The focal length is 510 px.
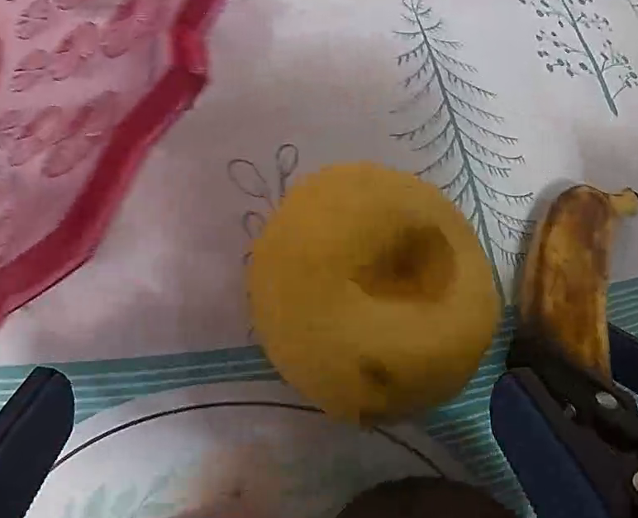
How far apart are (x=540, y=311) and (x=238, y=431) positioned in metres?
0.111

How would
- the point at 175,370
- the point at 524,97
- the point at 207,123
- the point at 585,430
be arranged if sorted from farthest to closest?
the point at 524,97, the point at 207,123, the point at 175,370, the point at 585,430

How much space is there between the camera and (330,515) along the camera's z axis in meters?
0.157

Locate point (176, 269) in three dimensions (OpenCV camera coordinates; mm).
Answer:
(-47, 4, 164)

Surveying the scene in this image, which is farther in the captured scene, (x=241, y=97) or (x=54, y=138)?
(x=241, y=97)

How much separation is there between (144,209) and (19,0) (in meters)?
0.108

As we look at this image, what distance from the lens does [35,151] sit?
0.129 m

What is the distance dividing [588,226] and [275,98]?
13.1 cm

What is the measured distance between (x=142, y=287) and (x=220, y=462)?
0.205ft

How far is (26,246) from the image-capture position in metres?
0.089

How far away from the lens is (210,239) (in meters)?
0.169

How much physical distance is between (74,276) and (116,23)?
8.4 centimetres

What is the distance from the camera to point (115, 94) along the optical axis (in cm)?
11.5

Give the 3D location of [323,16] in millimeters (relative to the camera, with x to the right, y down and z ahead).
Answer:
(3, -106, 204)

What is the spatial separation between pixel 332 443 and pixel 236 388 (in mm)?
37

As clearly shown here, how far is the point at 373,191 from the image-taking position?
0.138 meters

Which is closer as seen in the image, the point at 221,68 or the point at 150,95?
the point at 150,95

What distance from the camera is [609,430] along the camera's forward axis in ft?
0.375

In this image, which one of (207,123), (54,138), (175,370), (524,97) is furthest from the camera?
(524,97)

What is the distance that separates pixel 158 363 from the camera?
0.509 feet

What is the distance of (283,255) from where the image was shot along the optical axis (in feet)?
0.441

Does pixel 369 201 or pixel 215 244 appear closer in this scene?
pixel 369 201

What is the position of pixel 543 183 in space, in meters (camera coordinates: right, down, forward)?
(0.102, -0.033, 0.212)
